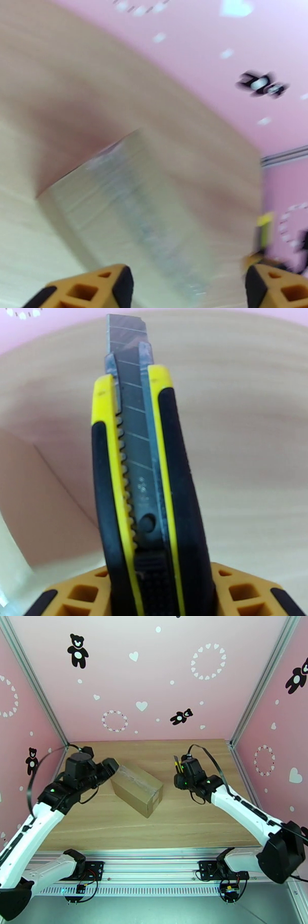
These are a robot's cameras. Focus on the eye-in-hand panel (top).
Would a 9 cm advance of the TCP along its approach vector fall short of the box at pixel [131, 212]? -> Yep.
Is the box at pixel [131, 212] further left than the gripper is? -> Yep.
